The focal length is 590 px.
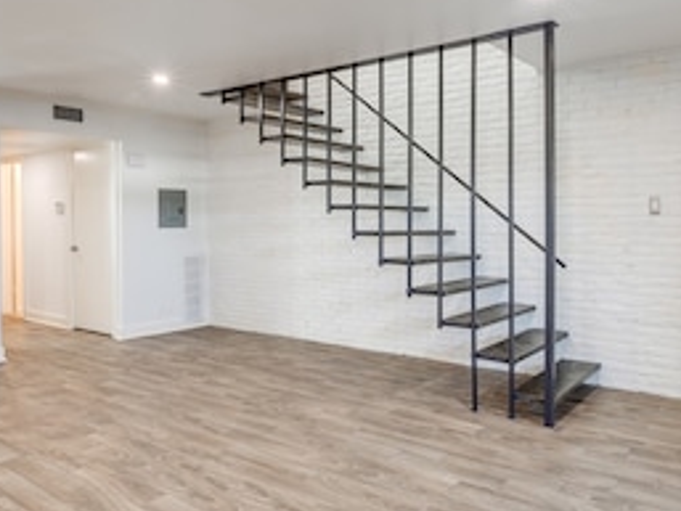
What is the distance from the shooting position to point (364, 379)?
5.11 meters

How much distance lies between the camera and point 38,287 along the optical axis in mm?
8301

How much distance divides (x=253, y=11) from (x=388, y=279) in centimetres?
318

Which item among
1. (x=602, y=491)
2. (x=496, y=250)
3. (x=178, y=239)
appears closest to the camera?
(x=602, y=491)

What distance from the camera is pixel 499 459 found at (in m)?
3.36

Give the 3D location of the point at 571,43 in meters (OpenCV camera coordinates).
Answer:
(1.69, -1.55, 4.17)

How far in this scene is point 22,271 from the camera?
8604mm

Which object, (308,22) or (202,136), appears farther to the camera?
(202,136)

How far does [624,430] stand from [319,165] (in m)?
3.50

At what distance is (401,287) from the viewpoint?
6.03m

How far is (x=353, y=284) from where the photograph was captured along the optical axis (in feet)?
21.0

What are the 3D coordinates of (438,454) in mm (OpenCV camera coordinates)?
(579, 1131, 3458)

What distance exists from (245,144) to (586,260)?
4.31 metres

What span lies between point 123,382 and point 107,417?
93cm

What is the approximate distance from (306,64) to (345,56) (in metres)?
0.41

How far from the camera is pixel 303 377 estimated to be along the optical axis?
5226 mm

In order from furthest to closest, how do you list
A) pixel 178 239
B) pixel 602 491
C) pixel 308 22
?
pixel 178 239 → pixel 308 22 → pixel 602 491

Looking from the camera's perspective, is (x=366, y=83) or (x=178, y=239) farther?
(x=178, y=239)

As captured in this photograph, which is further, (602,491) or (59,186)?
(59,186)

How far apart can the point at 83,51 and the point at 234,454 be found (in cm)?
320

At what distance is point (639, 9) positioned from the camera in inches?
138

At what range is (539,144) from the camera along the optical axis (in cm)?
493

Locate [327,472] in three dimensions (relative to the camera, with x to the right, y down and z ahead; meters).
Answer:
(-0.06, 1.14, 3.23)
